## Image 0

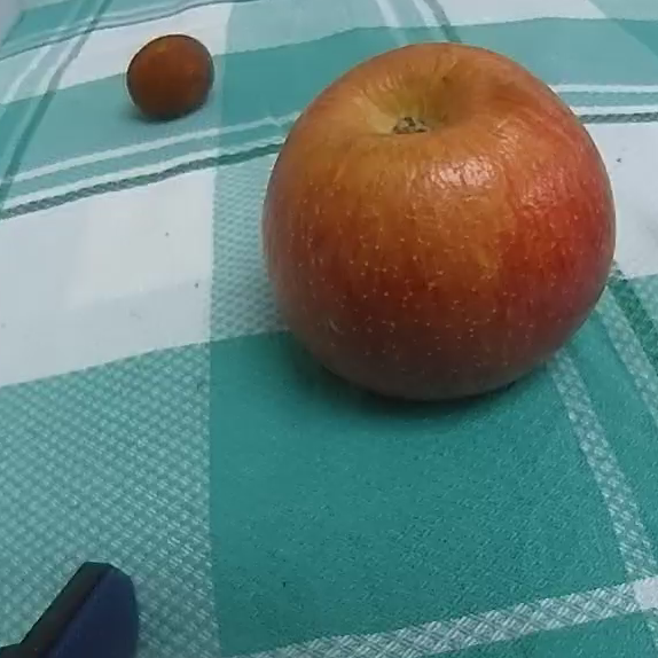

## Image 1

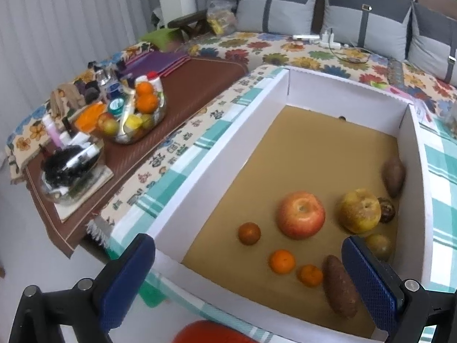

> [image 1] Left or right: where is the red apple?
right
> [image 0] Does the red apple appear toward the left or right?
right
